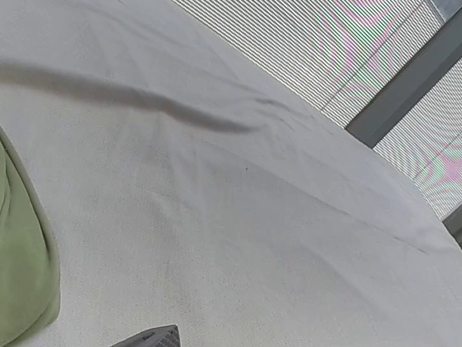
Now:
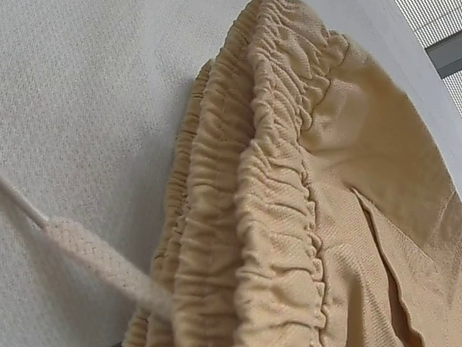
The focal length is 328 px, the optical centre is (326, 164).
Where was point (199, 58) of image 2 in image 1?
out of view
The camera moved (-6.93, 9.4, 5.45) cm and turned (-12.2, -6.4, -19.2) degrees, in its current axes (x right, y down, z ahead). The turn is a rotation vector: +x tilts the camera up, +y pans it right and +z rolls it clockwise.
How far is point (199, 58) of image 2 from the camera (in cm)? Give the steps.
In image 1: out of view, so can't triangulate
Estimated depth ≈ 13.0 cm
